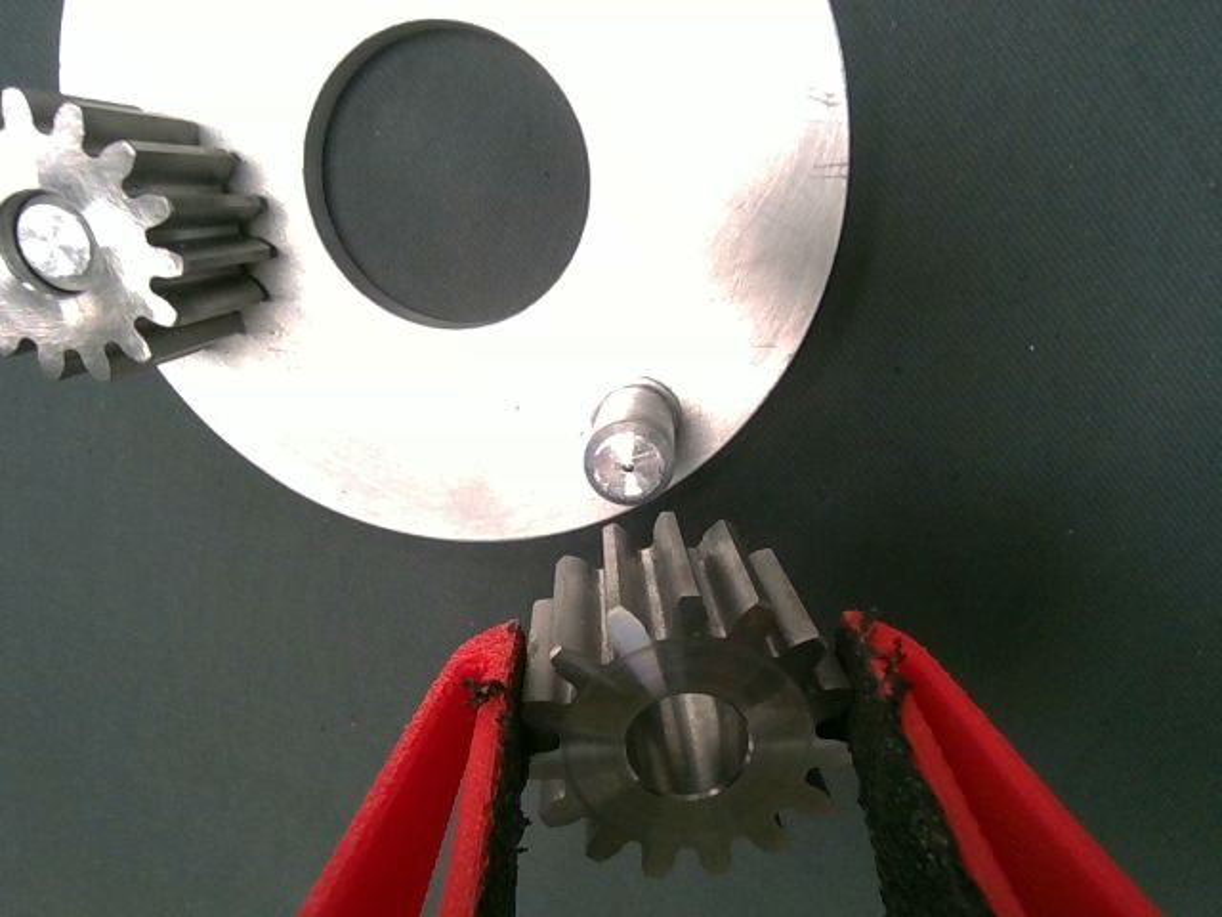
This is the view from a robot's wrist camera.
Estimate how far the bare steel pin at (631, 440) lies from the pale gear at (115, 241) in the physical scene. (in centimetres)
Roughly 8.1 cm
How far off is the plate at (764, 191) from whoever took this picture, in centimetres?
Roughly 12.5 cm
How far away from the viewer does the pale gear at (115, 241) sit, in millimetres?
Roughly 106 mm
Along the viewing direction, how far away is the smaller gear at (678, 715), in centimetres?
Roughly 8.9 cm
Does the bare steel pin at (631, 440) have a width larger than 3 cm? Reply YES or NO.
NO
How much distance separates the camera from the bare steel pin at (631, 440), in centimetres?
Roughly 11.4 cm
